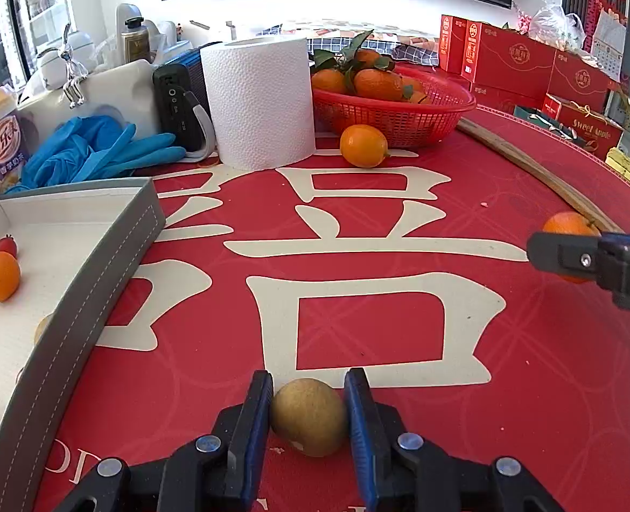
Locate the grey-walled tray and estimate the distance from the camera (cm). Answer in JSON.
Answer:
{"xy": [72, 307], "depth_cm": 11.9}

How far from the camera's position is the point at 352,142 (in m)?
0.230

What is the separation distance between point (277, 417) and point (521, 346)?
120mm

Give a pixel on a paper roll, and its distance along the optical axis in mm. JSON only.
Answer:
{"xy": [260, 102], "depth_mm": 214}

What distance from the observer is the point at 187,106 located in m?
0.250

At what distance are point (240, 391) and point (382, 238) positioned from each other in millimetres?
115

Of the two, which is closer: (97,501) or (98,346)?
(97,501)

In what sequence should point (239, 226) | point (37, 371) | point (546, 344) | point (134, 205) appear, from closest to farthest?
point (37, 371) → point (546, 344) → point (134, 205) → point (239, 226)

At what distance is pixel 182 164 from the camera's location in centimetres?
26.6

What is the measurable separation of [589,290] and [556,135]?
341mm

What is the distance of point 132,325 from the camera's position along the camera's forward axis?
146mm

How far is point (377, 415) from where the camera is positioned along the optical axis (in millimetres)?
85

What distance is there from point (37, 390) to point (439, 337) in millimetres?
180

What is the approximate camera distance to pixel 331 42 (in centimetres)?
129.1

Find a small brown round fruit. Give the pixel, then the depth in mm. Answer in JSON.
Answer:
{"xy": [308, 417], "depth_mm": 93}

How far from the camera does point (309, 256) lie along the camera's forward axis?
178 mm

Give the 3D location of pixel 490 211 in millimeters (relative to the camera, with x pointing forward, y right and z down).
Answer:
(211, 125, -35)

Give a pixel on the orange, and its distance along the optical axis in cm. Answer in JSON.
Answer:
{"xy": [565, 223], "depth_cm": 12.7}

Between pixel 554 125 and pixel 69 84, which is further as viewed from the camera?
pixel 554 125

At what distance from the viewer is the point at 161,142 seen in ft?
0.828

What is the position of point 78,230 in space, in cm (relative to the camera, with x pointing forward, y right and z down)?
(20.2, -17.6, -2.5)
